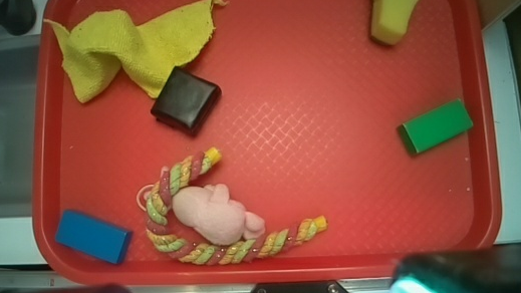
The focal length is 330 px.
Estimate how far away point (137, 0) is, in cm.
30.7
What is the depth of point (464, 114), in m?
0.29
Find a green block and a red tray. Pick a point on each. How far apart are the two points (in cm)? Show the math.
Green block: pixel (447, 121), depth: about 29.2 cm
Red tray: pixel (313, 104), depth: about 30.2 cm
Difference across the image: about 12.0 cm
Depth difference = 30.2 - 29.2 = 1.0 cm
Distance = sqrt(difference across the image^2 + depth difference^2) = sqrt(12.0^2 + 1.0^2) = 12.0 cm
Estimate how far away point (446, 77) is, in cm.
31.0
